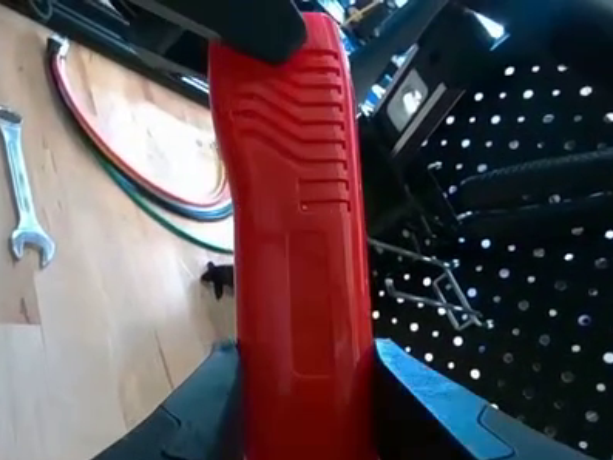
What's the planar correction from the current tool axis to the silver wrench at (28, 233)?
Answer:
Left 171 mm, down 35 mm
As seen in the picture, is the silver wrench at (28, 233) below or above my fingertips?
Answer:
Above
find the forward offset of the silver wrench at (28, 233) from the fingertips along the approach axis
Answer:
234 mm
